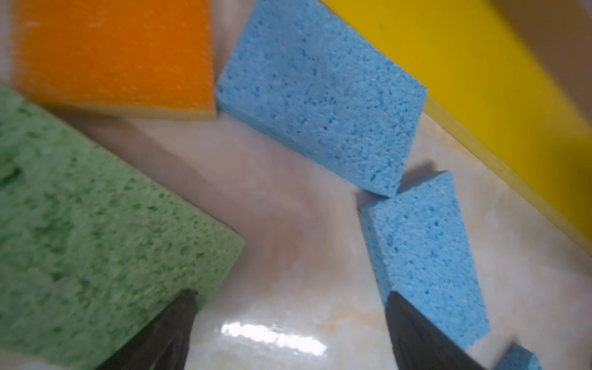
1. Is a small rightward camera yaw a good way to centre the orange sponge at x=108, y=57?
No.
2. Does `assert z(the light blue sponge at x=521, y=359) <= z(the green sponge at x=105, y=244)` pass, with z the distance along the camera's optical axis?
No.
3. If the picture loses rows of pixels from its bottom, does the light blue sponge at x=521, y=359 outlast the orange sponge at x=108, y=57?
No.
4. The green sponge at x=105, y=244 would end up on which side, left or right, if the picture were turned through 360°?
Left.
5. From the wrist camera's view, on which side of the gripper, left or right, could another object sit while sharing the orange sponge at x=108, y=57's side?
Left.
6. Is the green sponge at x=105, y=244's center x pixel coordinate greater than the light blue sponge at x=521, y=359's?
No.
